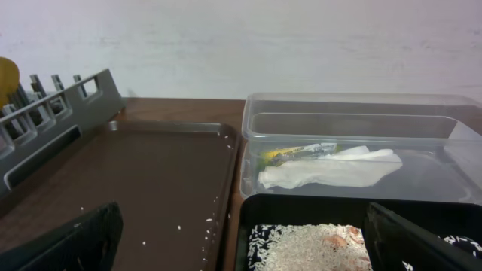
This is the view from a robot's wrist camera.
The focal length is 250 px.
Looking at the image, does the dark serving tray at (154, 165) sit to the right of the end effector? Answer: Nope
how far forward must the claw go to be level with the dark serving tray at (154, 165) Answer: That'd be 26 cm.
how far is the hand from the black tray at (446, 218) at the finger tips Answer: About 29 cm from the black tray at (446, 218).
How far must the arm move sideways so the gripper is aligned with the white napkin at (355, 168)? Answer: That's 16 cm to the right.
How far should I advance the hand so its fingertips are level with the white napkin at (355, 168)? Answer: It's 22 cm.
